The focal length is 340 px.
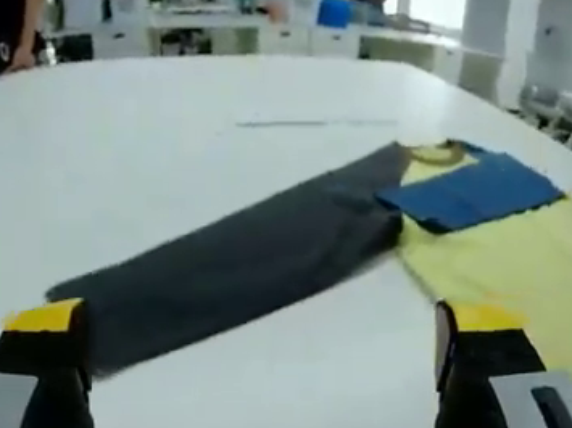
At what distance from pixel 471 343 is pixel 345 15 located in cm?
286.0

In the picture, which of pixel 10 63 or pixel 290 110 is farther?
pixel 10 63

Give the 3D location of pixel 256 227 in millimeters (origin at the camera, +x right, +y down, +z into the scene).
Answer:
(-27, 13, 320)

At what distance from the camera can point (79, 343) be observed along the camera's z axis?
0.082m

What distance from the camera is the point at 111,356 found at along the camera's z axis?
0.190 metres

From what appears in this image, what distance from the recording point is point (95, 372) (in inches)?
7.00

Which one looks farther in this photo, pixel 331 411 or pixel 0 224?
pixel 0 224

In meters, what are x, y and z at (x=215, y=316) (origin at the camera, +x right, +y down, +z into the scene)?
(-0.049, 0.074, 0.232)

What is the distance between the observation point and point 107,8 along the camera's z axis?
72.61 inches

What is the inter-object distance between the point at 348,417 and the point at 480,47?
4648 mm

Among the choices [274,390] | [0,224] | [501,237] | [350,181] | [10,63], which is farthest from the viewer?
[10,63]

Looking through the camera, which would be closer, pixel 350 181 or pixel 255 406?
pixel 255 406

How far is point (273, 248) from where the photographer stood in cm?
29.7

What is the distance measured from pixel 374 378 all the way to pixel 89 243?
25.6 centimetres

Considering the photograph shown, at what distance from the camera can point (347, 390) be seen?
0.638ft

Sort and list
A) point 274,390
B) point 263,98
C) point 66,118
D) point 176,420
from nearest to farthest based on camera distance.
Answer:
point 176,420, point 274,390, point 66,118, point 263,98

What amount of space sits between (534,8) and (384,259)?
4761 mm

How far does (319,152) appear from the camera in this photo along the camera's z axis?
1.537 feet

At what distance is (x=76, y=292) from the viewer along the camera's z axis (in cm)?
22.5

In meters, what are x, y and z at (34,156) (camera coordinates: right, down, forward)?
(-0.352, -0.068, 0.381)

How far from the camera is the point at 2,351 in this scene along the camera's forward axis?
66 mm

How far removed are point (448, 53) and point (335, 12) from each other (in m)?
1.182

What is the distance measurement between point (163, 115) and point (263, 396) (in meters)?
0.493
